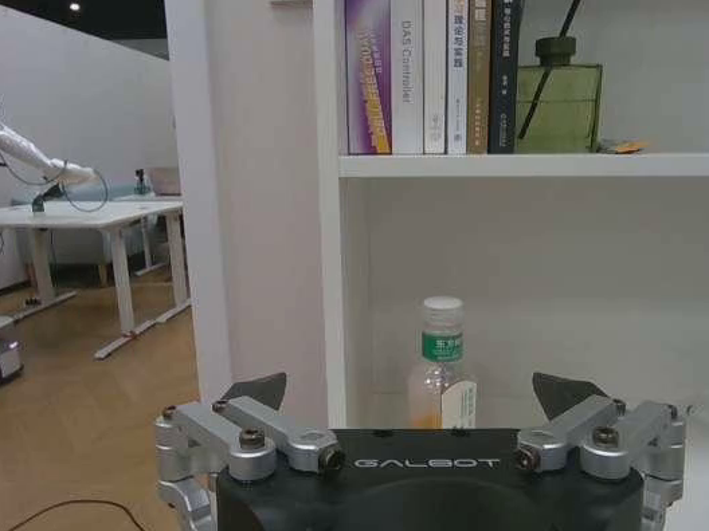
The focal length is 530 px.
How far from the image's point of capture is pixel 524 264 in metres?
0.701

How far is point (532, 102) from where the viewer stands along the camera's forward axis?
53.9cm

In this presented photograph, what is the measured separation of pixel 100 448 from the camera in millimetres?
2027

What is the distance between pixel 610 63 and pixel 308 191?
0.417 m

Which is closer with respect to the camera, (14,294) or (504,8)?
(504,8)

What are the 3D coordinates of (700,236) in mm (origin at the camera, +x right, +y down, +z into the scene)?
(451, -38, 660)

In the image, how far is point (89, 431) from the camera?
2160mm

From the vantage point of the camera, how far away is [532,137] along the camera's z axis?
1.800 feet

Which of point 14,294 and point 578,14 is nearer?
point 578,14

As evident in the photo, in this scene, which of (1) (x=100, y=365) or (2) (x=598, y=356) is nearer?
(2) (x=598, y=356)

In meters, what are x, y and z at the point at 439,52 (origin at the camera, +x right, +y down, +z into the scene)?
(0.079, -0.197, 0.483)

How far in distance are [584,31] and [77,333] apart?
3359mm

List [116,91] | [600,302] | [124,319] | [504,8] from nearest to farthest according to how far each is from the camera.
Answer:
[504,8], [600,302], [124,319], [116,91]

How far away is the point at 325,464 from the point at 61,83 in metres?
5.133

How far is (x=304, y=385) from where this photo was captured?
79.4 cm

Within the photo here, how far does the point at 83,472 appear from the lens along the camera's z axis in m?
1.891

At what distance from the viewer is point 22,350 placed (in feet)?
9.905

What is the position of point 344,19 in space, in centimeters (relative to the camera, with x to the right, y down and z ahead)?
(-0.9, -23.1, 49.2)

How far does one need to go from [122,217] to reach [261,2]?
253.8 centimetres

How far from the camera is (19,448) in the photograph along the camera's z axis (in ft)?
6.734

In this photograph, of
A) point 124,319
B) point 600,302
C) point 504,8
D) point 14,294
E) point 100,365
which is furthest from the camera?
point 14,294

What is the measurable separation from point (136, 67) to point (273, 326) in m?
5.345

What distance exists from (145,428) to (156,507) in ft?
1.730
